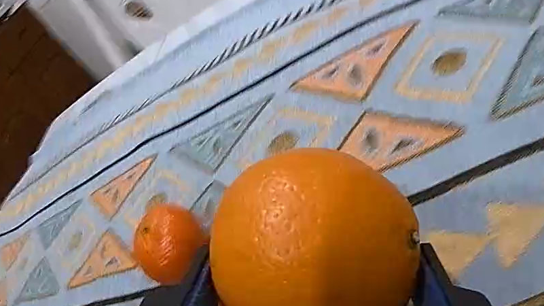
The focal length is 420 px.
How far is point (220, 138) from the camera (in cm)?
27.2
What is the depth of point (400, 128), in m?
0.199
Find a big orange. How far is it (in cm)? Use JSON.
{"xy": [316, 245], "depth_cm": 9.2}
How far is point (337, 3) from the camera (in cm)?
30.4
